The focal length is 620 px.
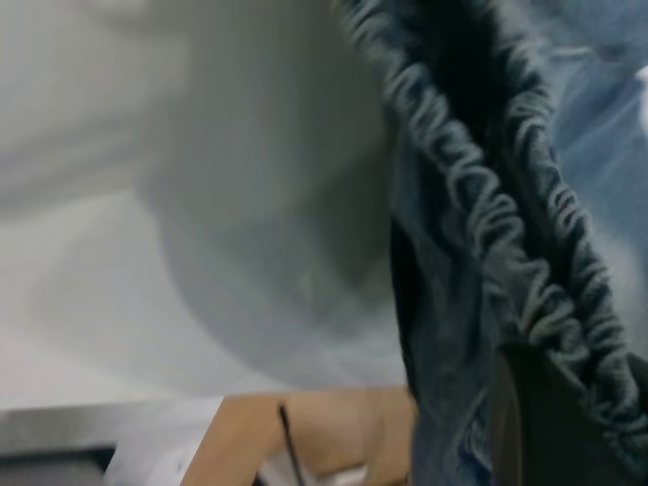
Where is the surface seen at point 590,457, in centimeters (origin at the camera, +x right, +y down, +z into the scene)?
(3.6, 2.9, 8.7)

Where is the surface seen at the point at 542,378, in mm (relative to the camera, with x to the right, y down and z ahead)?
(37, 22, 110)

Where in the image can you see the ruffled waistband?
(475,203)

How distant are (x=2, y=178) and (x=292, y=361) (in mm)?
161

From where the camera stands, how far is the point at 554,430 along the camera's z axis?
94 mm

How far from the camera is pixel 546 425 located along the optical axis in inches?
3.74

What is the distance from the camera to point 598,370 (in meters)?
0.113

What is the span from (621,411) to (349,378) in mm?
233

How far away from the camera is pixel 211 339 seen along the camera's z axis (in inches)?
9.62

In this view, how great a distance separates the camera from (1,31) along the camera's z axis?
0.146 m

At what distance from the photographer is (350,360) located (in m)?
0.322

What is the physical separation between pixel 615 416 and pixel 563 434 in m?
0.015

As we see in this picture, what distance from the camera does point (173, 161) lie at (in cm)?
19.2

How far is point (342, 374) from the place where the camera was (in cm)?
32.3
